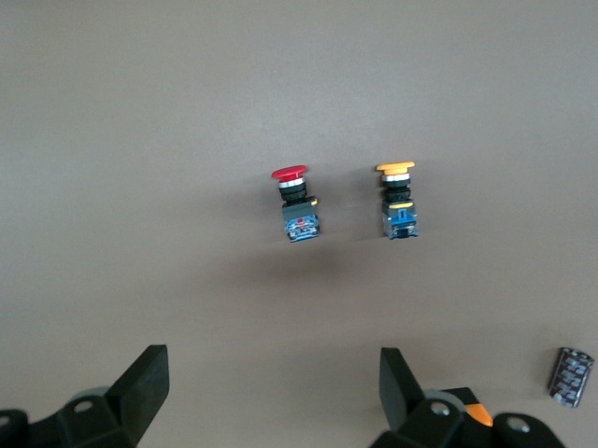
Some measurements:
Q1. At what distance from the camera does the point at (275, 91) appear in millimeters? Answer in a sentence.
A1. The depth of the point at (275, 91) is 389 millimetres.

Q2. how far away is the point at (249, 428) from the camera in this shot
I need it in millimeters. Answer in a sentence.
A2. The range from the camera to the point at (249, 428) is 471 millimetres.

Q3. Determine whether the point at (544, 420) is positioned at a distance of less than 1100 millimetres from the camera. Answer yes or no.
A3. yes

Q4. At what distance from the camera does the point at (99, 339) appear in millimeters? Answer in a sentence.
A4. The image puts the point at (99, 339) at a depth of 451 millimetres.

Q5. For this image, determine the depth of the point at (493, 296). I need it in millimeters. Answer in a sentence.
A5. The distance between the camera and the point at (493, 296) comes out to 427 millimetres.

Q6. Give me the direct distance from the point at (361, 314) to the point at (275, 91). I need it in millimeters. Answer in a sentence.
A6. A string stretched from the point at (361, 314) to the point at (275, 91) would measure 274 millimetres.

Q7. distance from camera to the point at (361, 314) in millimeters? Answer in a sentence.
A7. The point at (361, 314) lies at roughly 436 millimetres from the camera.

